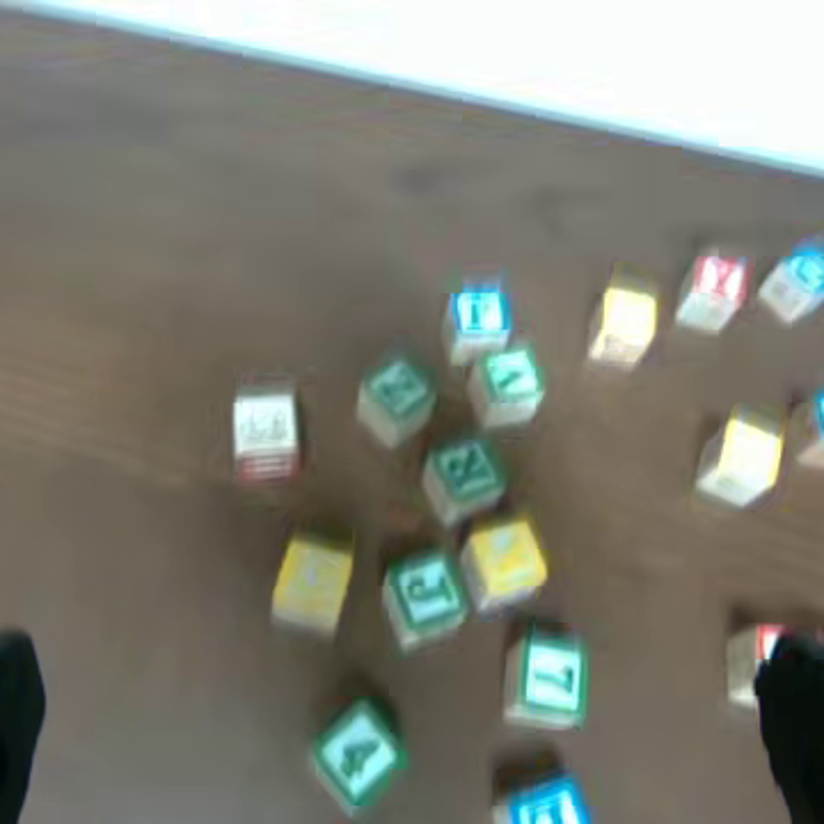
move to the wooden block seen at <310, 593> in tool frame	left 37 mm, down 146 mm and forward 192 mm
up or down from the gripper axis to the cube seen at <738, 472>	down
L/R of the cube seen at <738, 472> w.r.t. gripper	right
